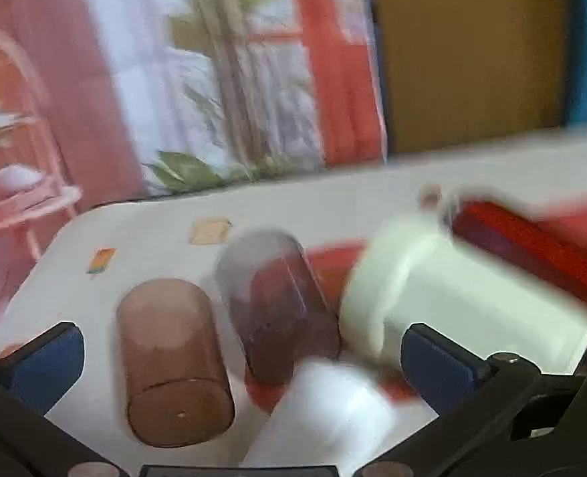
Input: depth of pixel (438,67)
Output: 26.0 in
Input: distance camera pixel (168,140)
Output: 28.7 in
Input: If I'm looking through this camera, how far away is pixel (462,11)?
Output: 23.3 in
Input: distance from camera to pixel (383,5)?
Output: 25.9 in
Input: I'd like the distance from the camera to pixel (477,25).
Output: 23.2 in
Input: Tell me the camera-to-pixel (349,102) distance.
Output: 29.5 in
